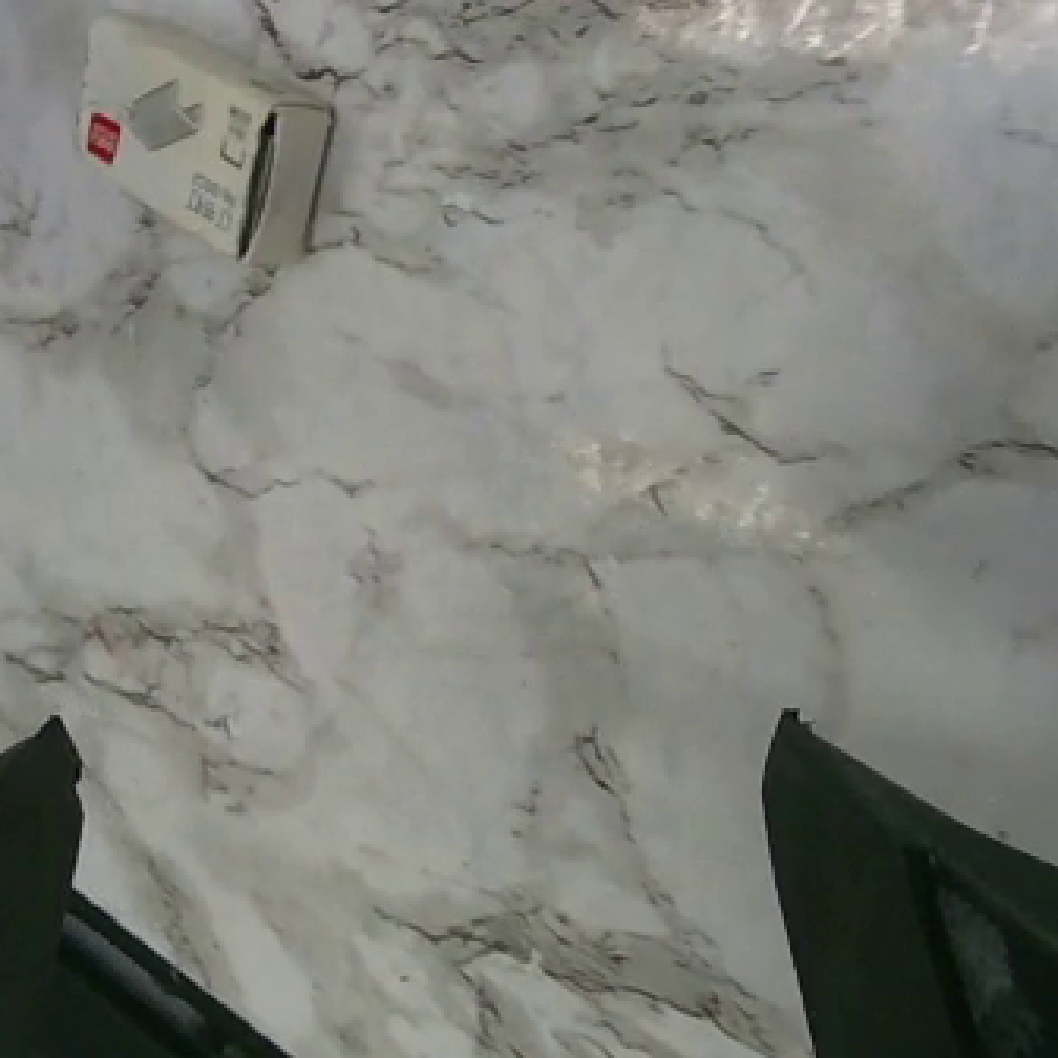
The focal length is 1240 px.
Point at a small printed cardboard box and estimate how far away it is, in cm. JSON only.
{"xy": [215, 143], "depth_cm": 23.0}
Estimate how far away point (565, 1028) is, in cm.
25.2
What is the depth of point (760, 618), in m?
0.200
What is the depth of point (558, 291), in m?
0.209
